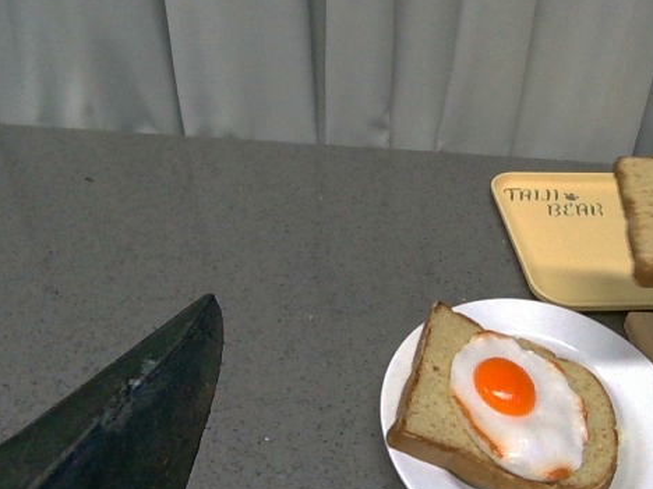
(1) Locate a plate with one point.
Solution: (652, 459)
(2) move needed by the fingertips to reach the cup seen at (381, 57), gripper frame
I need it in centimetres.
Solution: I don't see any cup in this image.
